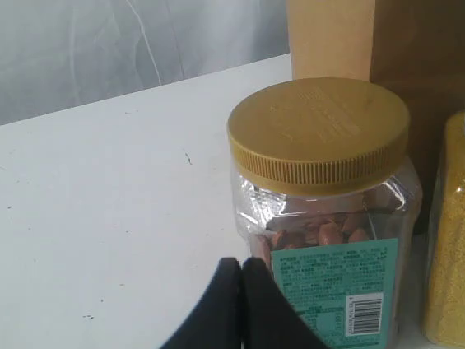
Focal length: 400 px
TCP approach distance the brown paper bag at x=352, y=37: 166 mm
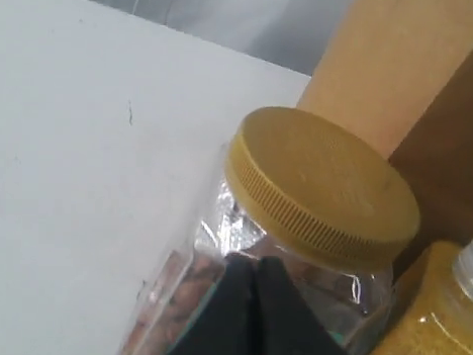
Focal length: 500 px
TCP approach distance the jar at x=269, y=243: 71 mm
